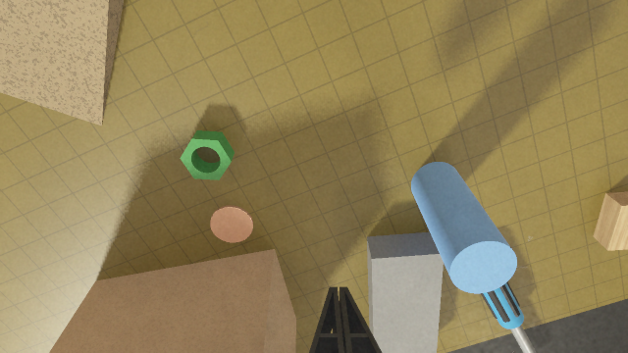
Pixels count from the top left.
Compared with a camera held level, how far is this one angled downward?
63 degrees
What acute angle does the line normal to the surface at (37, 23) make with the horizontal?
76 degrees
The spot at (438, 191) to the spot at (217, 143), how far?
10 centimeters
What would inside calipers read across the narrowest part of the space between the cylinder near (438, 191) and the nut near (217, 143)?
8 centimeters
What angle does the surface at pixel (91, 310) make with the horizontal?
90 degrees
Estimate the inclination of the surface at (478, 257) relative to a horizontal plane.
0 degrees
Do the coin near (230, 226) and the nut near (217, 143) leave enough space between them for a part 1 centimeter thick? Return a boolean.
true
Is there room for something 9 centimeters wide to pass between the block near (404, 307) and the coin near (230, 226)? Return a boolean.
false
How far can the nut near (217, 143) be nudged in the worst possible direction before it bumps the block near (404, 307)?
8 centimeters
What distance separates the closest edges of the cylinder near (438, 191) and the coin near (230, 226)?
8 centimeters
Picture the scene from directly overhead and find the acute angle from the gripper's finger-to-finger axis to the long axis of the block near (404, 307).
85 degrees
